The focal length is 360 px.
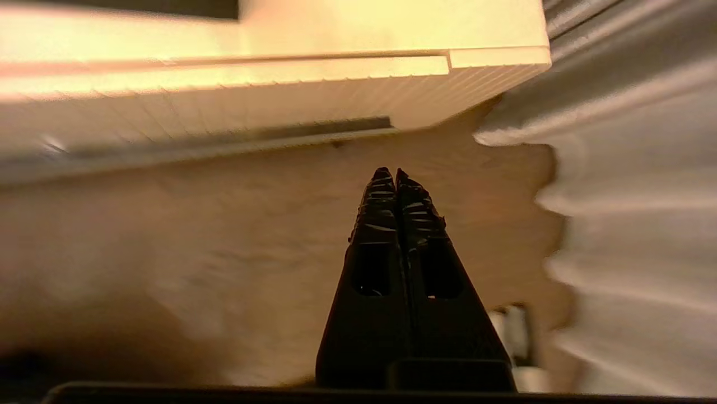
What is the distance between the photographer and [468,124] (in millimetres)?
882

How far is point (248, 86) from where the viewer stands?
0.981 ft

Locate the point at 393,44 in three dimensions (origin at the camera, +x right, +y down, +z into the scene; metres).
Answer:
(0.031, -0.138, 0.319)

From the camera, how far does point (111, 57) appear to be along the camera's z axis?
0.266m

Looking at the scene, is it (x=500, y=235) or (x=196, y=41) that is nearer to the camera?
(x=196, y=41)

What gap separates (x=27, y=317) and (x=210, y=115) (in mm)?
521

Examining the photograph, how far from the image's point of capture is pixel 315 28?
301mm

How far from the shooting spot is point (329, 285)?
28.39 inches

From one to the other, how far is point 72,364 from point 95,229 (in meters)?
0.227

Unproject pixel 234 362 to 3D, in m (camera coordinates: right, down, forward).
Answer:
(-0.230, 0.305, 0.661)

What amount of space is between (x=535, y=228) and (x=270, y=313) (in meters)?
0.674

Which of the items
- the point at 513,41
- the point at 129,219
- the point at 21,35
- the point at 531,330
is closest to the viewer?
the point at 21,35

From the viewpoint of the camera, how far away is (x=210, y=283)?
66.2 cm

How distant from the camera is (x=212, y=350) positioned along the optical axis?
25.69 inches

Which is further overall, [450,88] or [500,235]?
[500,235]

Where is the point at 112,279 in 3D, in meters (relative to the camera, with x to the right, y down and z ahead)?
(-0.425, 0.140, 0.614)

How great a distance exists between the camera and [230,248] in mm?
677

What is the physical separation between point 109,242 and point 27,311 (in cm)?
15.5

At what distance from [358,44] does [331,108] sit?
0.104m

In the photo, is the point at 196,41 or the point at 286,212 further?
the point at 286,212

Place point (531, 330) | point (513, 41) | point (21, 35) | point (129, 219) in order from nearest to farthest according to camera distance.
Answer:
point (21, 35) < point (513, 41) < point (129, 219) < point (531, 330)

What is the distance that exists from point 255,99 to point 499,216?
71.4cm

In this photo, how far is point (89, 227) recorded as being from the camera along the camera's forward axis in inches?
23.99
